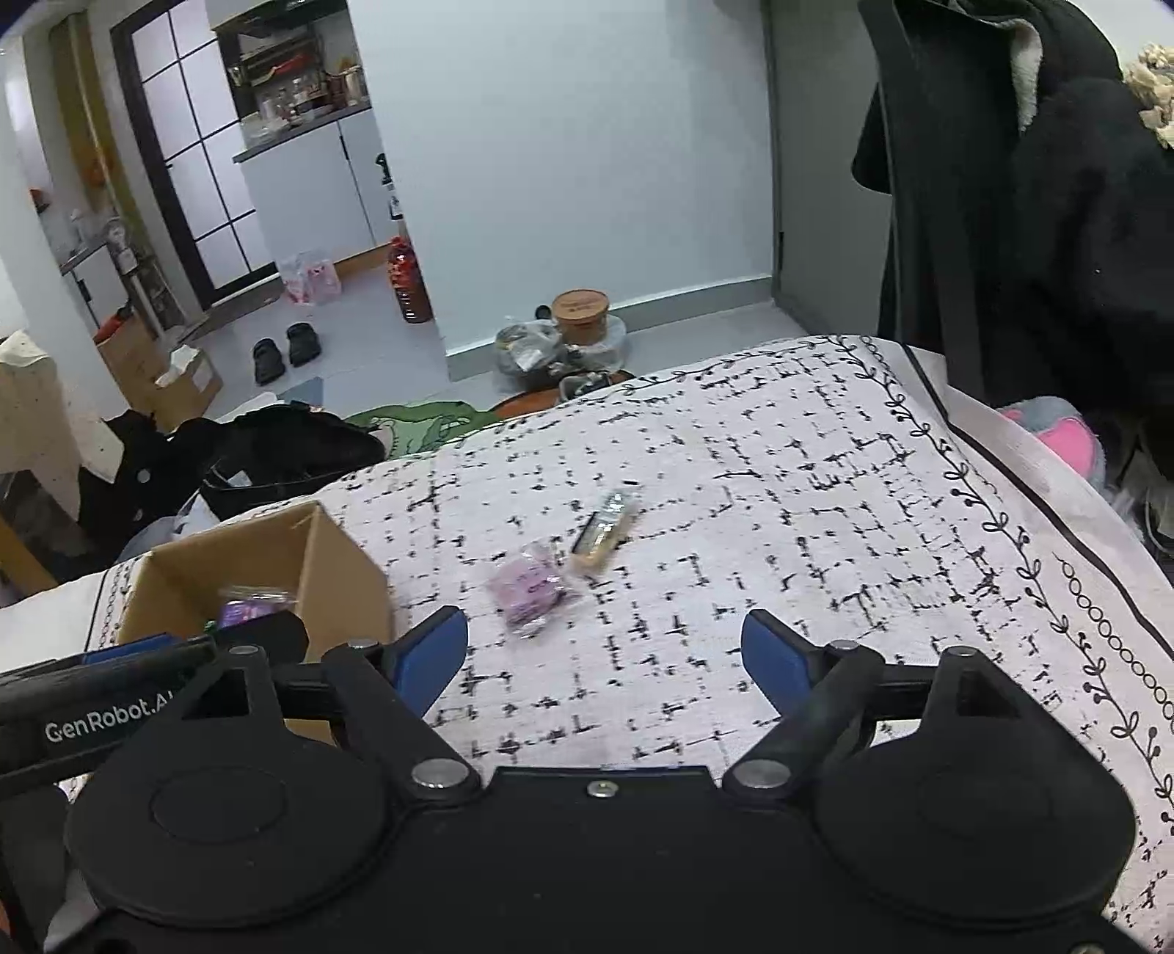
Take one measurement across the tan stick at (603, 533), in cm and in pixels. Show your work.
True size ≈ 6.3 cm
Edge pixels: (576, 574), (633, 489)
Apparent size = √((633 - 576)² + (574 - 489)²) = 102 px
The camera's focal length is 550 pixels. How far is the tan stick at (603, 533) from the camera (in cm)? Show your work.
Depth = focal length · true size / apparent size = 550 · 6.3 / 102 = 34.0 cm
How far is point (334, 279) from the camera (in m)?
2.019
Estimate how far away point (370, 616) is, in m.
0.285
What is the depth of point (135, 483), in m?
1.035
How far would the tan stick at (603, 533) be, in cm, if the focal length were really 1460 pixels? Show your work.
Depth = focal length · true size / apparent size = 1460 · 6.3 / 102 = 90.2 cm
